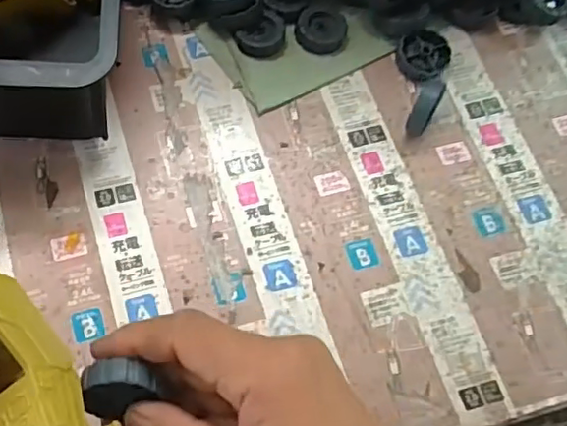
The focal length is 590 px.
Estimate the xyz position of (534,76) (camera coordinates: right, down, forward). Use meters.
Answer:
(0.187, -0.105, 0.506)

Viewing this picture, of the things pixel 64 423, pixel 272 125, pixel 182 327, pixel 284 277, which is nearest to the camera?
pixel 64 423

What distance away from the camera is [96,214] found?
39.3 centimetres

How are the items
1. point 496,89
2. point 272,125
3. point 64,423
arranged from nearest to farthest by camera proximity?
point 64,423 < point 272,125 < point 496,89

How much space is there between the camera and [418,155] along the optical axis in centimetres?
46.2

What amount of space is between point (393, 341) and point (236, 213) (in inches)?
5.22

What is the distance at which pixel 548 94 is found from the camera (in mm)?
502

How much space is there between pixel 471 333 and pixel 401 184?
110 millimetres

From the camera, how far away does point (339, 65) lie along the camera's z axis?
1.554 feet

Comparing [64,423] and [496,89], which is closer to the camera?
[64,423]

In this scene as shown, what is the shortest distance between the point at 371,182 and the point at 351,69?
0.306ft

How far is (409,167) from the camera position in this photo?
1.500 ft

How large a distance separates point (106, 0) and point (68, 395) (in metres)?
0.23

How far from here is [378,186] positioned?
44.6 centimetres

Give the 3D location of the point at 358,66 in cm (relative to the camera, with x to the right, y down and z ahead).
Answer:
(5.4, -11.2, 47.8)

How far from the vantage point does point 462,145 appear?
0.47 meters

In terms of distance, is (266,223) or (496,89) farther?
(496,89)

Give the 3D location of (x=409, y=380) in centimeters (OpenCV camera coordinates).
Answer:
(7.7, 10.6, 39.9)

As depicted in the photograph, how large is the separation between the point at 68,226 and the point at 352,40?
262 mm

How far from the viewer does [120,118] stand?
16.67 inches

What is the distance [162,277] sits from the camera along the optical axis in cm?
38.7

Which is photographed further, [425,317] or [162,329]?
[425,317]

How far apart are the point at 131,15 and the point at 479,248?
0.31 meters
